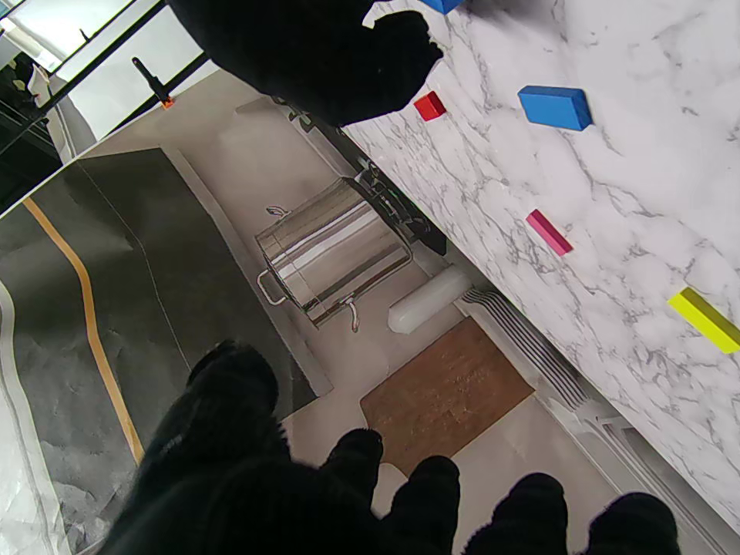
Operator: How far is the point at 731,335 to the yellow domino at 709,321?
Robot: Around 13mm
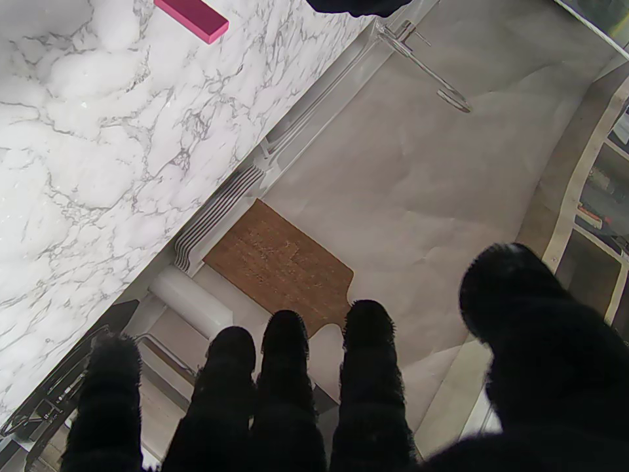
Operator: How far is the point at 224,279 to the pink-red domino at 191,19?
Robot: Around 486mm
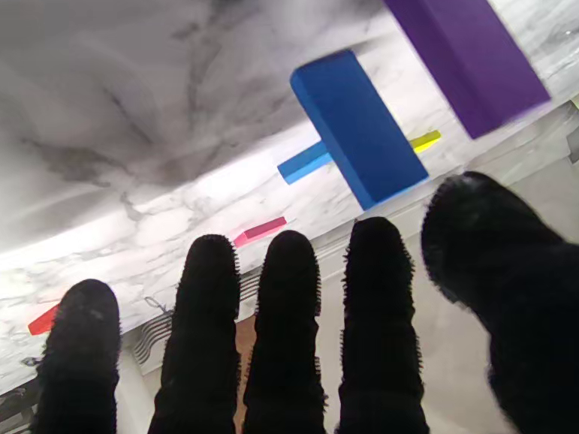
Operator: How far is the point at 559,11 to the point at 311,369?
Robot: Around 198mm
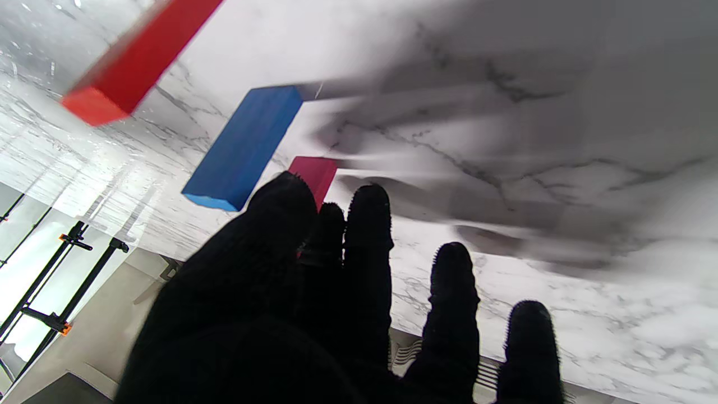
Operator: How far is the blue domino at 240,147 to the pink-red domino at 314,173?
Robot: Around 37mm
